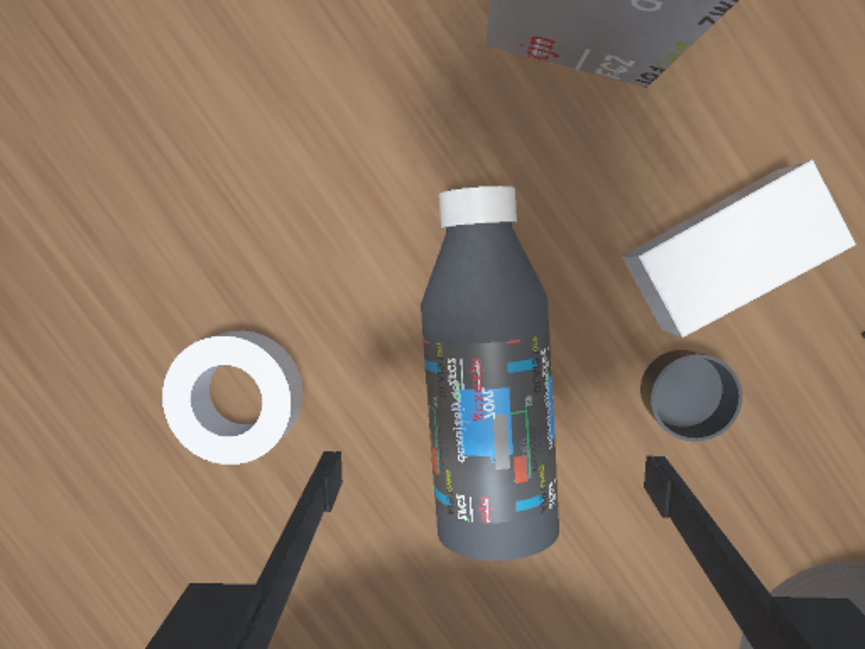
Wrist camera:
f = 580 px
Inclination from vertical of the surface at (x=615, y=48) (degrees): 0
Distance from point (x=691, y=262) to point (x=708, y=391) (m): 0.06
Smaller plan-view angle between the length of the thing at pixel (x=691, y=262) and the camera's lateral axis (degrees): 30
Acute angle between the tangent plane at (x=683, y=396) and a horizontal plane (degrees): 0
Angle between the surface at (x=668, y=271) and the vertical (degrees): 90
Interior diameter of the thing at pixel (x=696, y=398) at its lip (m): 0.03
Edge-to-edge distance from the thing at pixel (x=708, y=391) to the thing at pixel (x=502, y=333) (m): 0.04
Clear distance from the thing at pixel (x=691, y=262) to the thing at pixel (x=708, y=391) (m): 0.01
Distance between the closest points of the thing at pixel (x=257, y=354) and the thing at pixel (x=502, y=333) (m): 0.06
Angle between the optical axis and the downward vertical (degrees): 7
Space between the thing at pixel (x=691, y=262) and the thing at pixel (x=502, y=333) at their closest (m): 0.04
